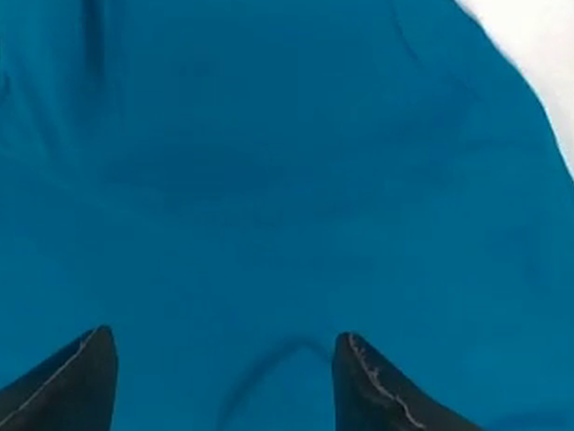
I need the actual distance from pixel column 187, row 55 to pixel column 509, row 97, not the on-screen one.
Answer:
11.1 cm
Is pixel column 464, row 146 more than 50 cm from where the picture was taken?
Answer:
no
Next, the distance between pixel column 10, row 75 and pixel column 250, row 327.
Answer:
12.4 cm
Pixel column 136, row 290 from pixel column 464, row 146, distance?
Answer:
12.9 cm
Please report the distance between the lens and pixel column 136, row 290.
Answer:
26.8 cm
How far from the camera would you say pixel column 10, row 75 is?
Answer:
25.4 cm
Find the depth of pixel column 187, row 55.
Answer:
25.3 cm
